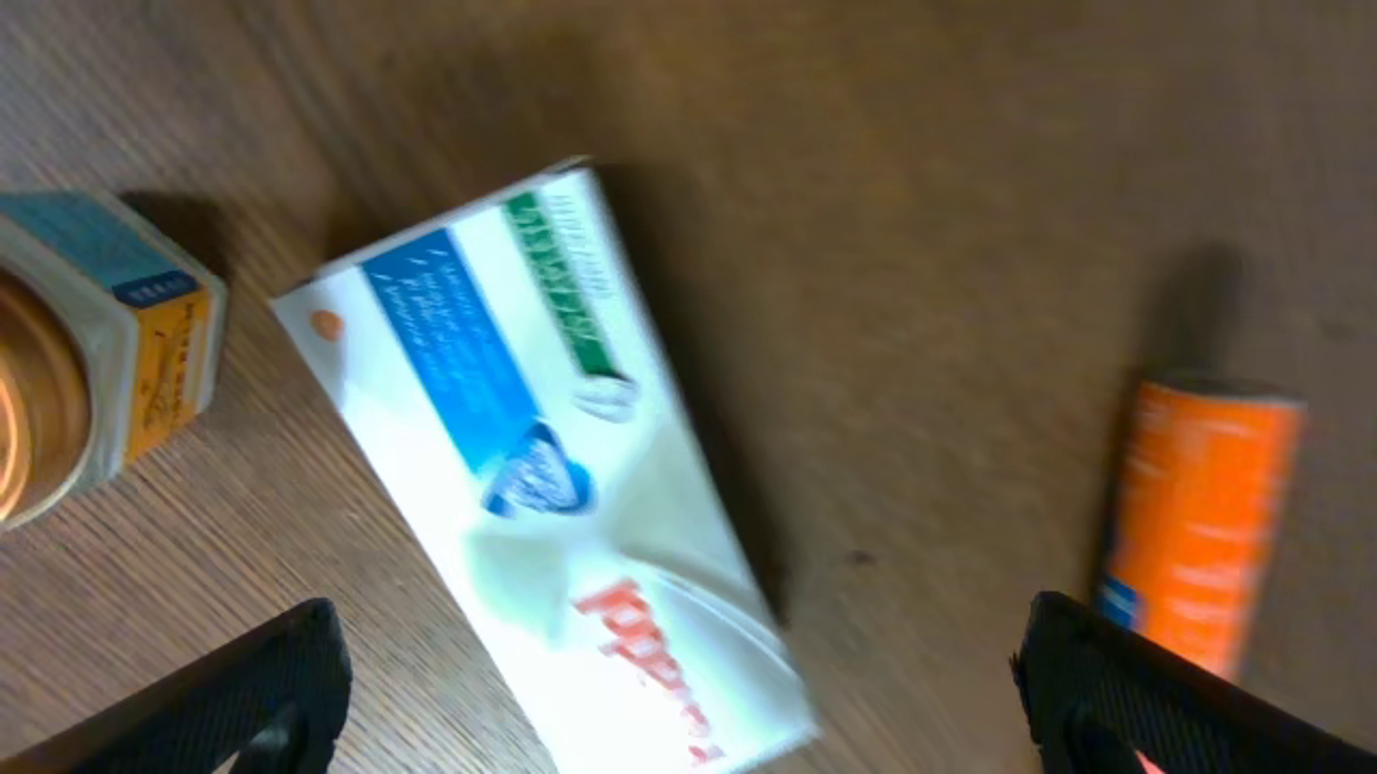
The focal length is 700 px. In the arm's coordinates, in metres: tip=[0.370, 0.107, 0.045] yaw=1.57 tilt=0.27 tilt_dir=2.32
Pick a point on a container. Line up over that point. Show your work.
Container: pixel (112, 304)
Going straight down, the gripper lands at: (648, 527)
Error right in the picture ≈ -0.074 m
Error up in the picture ≈ 0.043 m
Picture right, in the arm's axes = (cos(yaw), sin(yaw)) = (cos(1.57), sin(1.57)) = (0.001, 1.000)
Picture up, in the arm's axes = (-sin(yaw), cos(yaw)) = (-1.000, 0.001)
Move = error right * picture right + error up * picture up = -0.074 * (0.001, 1.000) + 0.043 * (-1.000, 0.001) = (-0.043, -0.074) m
Goal = tip + move = (0.370, 0.107) + (-0.043, -0.074) = (0.327, 0.033) m
Length of the move = sqrt((-0.043)^2 + (-0.074)^2) = 0.086 m
Lined up before moving (within 0.02 m)? 0.086 >= 0.02, so no
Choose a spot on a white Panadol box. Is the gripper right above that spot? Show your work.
White Panadol box: pixel (470, 332)
Going straight down, the gripper lands at: (648, 527)
Error right in the picture ≈ -0.028 m
Error up in the picture ≈ 0.036 m
Picture right, in the arm's axes = (cos(yaw), sin(yaw)) = (cos(1.57), sin(1.57)) = (0.001, 1.000)
Picture up, in the arm's axes = (-sin(yaw), cos(yaw)) = (-1.000, 0.001)
Move = error right * picture right + error up * picture up = -0.028 * (0.001, 1.000) + 0.036 * (-1.000, 0.001) = (-0.036, -0.028) m
Goal = tip + move = (0.370, 0.107) + (-0.036, -0.028) = (0.334, 0.079) m
Length of the move = sqrt((-0.036)^2 + (-0.028)^2) = 0.046 m
Lined up (within 0.02 m)? 0.046 >= 0.02, so no
